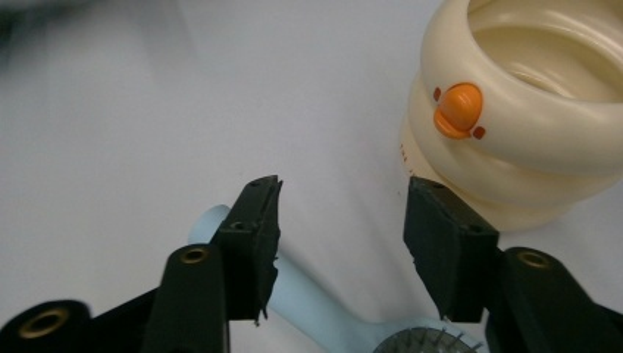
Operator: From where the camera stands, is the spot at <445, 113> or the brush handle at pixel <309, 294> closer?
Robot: the spot at <445, 113>
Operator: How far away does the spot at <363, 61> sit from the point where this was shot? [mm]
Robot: about 253 mm
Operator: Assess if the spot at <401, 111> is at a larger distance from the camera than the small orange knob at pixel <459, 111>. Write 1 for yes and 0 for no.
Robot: 1
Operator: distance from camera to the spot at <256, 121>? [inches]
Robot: about 9.3 in
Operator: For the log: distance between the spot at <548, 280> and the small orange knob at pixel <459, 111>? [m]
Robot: about 0.072 m
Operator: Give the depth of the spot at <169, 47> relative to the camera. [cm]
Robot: about 28.5 cm
